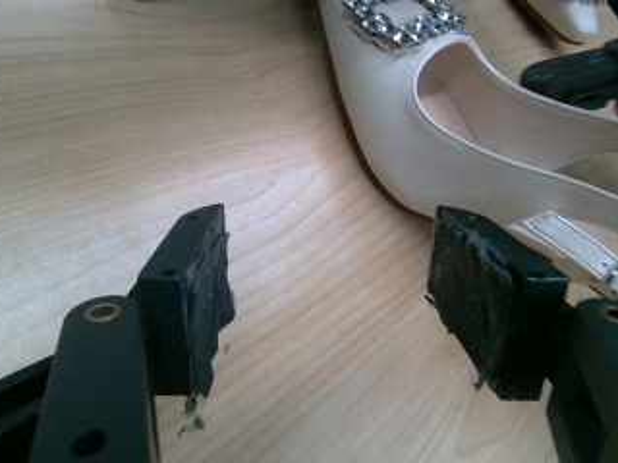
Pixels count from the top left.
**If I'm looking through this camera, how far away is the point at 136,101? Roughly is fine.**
From the viewpoint of this photo, the point at 136,101 is 16 centimetres away.

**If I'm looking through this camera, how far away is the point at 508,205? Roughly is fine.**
From the viewpoint of this photo, the point at 508,205 is 16 centimetres away.

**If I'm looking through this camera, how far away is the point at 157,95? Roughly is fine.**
From the viewpoint of this photo, the point at 157,95 is 16 centimetres away.

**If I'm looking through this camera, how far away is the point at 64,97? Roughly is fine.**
From the viewpoint of this photo, the point at 64,97 is 14 centimetres away.

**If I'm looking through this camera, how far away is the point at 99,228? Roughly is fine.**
From the viewpoint of this photo, the point at 99,228 is 13 centimetres away.

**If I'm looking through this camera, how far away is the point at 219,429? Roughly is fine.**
From the viewpoint of this photo, the point at 219,429 is 13 centimetres away.

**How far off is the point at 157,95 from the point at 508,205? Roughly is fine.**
From the point at 508,205 to the point at 157,95 it is 14 centimetres.

